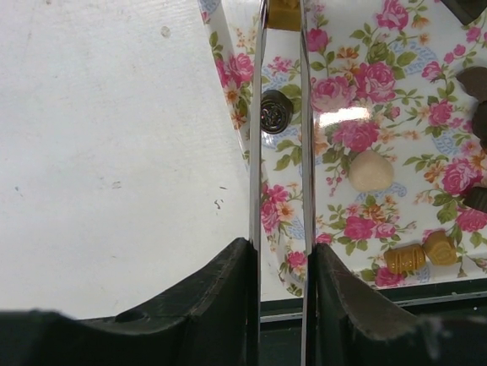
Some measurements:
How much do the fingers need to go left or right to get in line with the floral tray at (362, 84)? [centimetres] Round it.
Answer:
5 cm right.
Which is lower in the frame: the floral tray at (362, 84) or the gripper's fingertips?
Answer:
The gripper's fingertips.
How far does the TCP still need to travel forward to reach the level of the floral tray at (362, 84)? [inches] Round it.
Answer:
6 in.
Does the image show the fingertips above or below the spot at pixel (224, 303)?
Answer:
Above.
